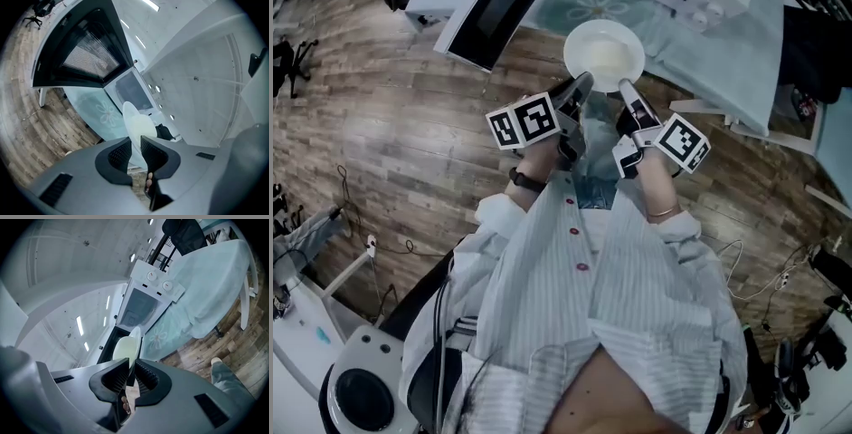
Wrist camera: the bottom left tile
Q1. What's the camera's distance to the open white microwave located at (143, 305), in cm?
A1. ~35.2 cm

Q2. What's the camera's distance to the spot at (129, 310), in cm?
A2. ~38.9 cm

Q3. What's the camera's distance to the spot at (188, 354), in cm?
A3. ~67.8 cm

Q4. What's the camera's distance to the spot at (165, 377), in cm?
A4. ~5.0 cm

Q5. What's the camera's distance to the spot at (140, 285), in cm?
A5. ~27.8 cm

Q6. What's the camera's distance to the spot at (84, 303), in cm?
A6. ~287.2 cm

